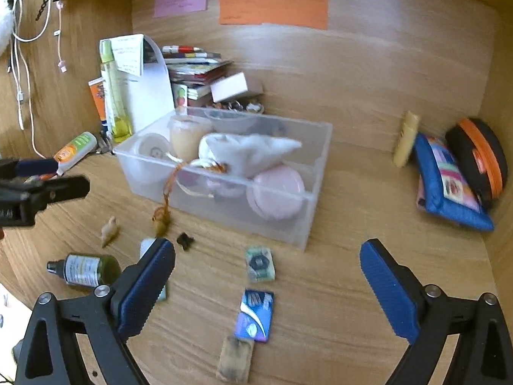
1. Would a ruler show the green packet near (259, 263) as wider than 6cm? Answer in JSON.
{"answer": false}
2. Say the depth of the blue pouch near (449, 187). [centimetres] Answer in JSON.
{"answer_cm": 23.3}
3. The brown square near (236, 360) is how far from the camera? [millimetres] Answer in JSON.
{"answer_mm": 136}
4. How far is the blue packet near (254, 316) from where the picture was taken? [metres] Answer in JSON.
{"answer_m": 0.172}
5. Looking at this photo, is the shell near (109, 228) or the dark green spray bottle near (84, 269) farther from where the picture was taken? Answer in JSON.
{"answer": "shell"}
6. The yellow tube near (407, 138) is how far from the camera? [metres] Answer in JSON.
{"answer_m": 0.337}
